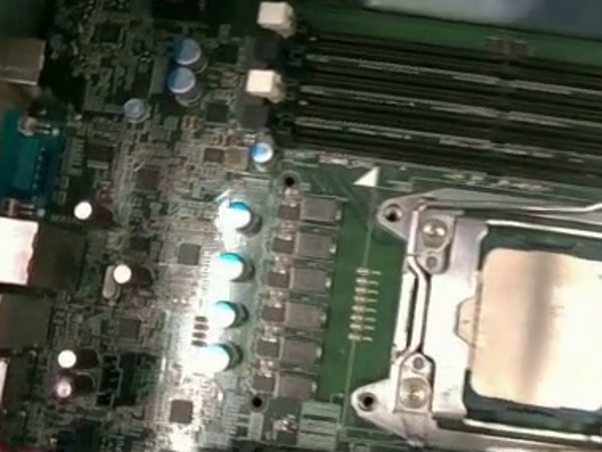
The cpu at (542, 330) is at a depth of 0.17 m.
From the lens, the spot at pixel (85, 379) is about 0.19 m away.
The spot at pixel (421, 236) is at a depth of 0.18 m.
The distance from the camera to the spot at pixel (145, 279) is 0.19 m.
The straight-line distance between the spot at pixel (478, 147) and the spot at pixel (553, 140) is 0.02 m.
